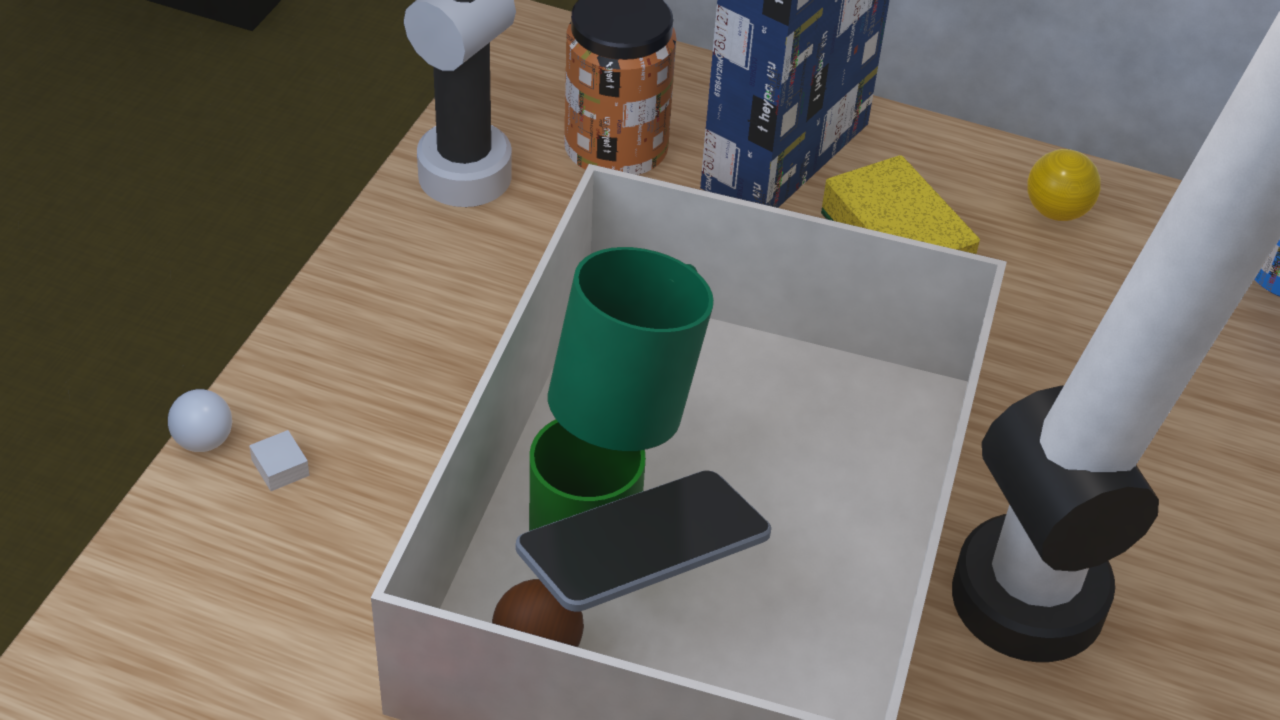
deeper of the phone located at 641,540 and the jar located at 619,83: the jar
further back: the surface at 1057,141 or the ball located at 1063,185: the surface at 1057,141
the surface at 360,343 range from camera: 1.34 m
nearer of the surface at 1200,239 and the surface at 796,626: the surface at 1200,239
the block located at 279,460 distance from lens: 1.24 m
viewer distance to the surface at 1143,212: 1.48 m
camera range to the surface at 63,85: 2.74 m
